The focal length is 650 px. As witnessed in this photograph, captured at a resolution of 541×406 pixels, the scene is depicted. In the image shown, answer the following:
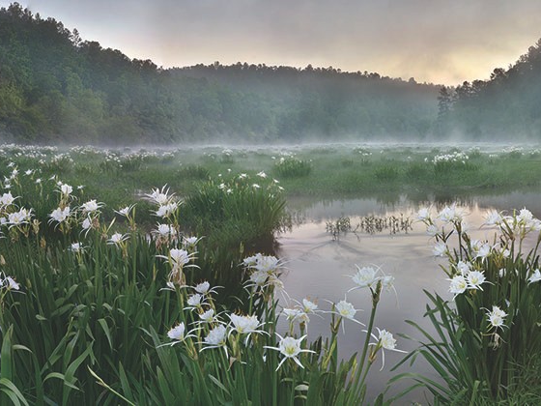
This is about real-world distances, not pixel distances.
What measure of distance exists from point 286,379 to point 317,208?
1381 centimetres

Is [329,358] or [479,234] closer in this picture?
[329,358]

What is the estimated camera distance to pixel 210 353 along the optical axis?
2690 millimetres

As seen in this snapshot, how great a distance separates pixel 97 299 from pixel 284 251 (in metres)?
6.49

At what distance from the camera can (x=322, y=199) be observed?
18001 millimetres

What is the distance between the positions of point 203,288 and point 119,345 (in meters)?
0.80

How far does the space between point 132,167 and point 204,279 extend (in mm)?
21490

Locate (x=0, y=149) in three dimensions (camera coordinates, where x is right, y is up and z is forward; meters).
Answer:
(-11.47, 2.34, 31.36)

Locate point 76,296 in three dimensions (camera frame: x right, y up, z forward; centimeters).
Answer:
(-107, -53, 402)

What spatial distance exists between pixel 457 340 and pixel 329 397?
136 centimetres

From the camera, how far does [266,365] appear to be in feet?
7.81

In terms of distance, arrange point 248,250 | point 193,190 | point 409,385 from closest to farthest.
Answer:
point 409,385, point 248,250, point 193,190

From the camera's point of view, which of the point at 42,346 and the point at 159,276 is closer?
the point at 42,346

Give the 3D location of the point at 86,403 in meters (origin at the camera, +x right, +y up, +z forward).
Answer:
(-0.86, -0.97, 3.37)

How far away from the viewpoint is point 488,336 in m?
3.69

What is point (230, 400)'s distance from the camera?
8.00 ft

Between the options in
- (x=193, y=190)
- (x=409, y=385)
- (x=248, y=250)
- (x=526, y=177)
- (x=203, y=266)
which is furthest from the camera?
(x=526, y=177)

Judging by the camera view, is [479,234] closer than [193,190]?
Yes

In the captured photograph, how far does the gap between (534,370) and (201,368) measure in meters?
2.30

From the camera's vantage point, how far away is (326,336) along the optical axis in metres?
5.74

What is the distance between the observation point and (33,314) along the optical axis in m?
3.75

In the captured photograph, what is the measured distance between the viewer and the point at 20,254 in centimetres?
452

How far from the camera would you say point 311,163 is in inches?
1102
